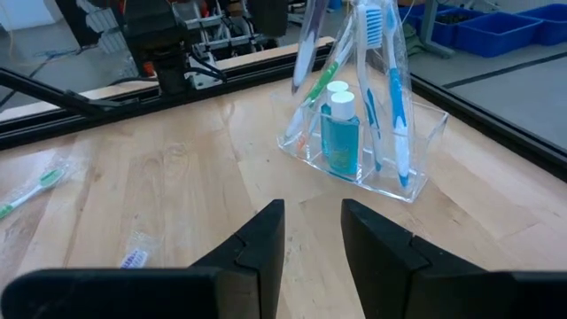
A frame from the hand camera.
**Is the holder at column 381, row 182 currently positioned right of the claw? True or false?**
True

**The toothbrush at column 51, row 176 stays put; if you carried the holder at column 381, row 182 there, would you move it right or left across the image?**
Left

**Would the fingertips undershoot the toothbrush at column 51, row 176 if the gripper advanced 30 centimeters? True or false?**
False

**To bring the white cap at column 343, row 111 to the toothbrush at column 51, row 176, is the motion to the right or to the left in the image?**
Left

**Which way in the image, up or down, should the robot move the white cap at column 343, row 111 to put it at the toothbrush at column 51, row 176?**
Down

